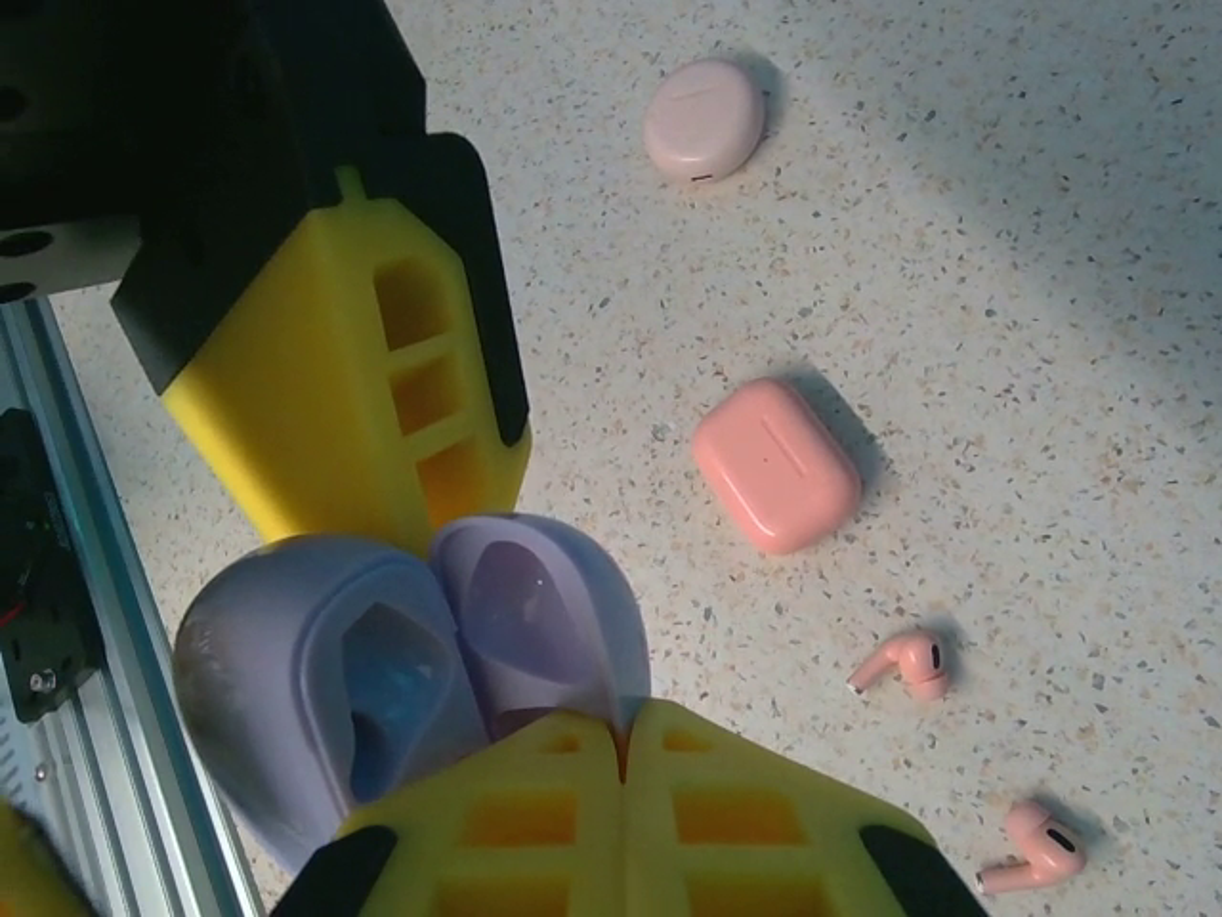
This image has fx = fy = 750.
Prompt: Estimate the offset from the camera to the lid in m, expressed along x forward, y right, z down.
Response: (0.084, -0.008, 0.016)

